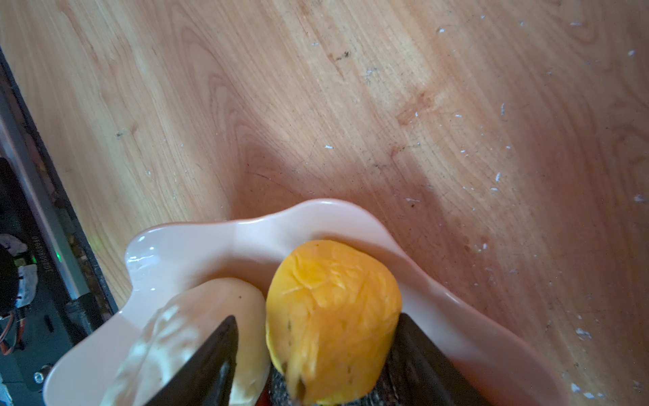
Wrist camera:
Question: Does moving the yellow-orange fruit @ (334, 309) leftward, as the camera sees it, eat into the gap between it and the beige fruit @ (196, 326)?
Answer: yes

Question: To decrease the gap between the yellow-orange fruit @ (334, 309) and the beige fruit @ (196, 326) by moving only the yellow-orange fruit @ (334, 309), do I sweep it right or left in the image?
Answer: left

